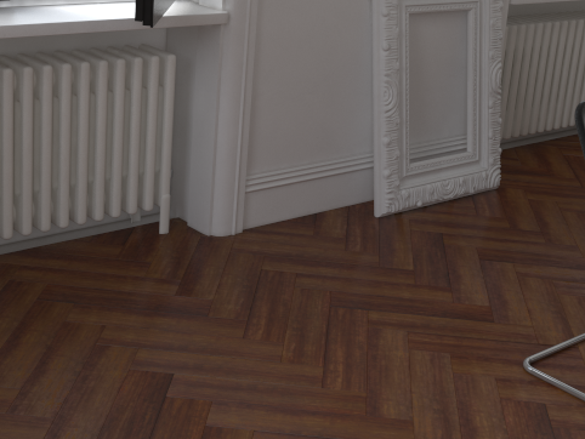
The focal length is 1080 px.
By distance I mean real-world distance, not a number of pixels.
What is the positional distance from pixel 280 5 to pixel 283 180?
2.41 ft

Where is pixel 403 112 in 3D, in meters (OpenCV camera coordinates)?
(0.48, -0.47, 4.64)

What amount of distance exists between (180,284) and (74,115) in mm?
727

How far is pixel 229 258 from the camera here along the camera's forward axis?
4104 mm

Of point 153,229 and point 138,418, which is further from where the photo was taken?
point 153,229

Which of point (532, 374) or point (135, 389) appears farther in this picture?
point (532, 374)

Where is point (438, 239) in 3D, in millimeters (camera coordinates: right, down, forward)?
(608, 83, 4466)

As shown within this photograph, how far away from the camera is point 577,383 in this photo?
337 cm

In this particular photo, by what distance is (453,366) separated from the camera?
11.2 ft

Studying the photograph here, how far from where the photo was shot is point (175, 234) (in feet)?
14.1

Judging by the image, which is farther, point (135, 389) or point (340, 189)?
point (340, 189)

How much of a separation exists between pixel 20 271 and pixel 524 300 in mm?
1820

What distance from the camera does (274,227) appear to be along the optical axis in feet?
14.6

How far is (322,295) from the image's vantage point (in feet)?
12.7

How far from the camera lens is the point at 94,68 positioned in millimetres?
3891

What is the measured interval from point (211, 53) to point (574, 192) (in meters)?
2.09

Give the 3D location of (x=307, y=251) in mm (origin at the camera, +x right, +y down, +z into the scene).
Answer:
(60, 125, 4232)

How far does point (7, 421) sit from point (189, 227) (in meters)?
1.56

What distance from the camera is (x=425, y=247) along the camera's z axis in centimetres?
436

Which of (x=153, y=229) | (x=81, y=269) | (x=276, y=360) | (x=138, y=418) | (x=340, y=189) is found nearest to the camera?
(x=138, y=418)

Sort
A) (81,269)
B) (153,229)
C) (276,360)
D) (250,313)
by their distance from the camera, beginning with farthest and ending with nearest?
(153,229) → (81,269) → (250,313) → (276,360)

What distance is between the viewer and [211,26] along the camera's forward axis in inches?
160

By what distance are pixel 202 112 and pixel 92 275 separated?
2.57 feet
